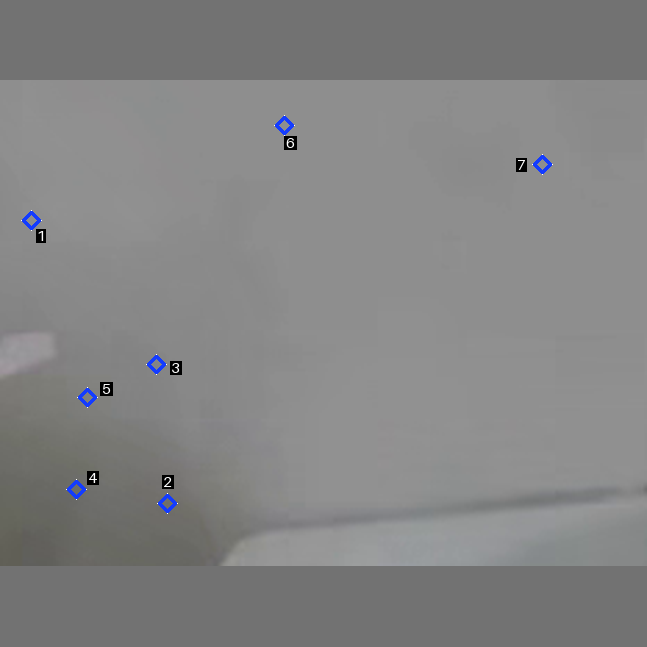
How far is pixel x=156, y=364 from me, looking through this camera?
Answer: Approx. 80.5 cm
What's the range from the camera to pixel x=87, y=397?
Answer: Approx. 82.6 cm
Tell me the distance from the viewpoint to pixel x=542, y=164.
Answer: Approx. 70.2 cm
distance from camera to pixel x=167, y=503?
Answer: Approx. 82.6 cm
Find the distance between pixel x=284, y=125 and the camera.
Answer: Approx. 74.5 cm
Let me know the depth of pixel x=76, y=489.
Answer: Approx. 84.6 cm
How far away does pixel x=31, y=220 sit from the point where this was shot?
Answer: Approx. 81.0 cm
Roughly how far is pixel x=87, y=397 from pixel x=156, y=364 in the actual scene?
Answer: Approx. 7.5 cm
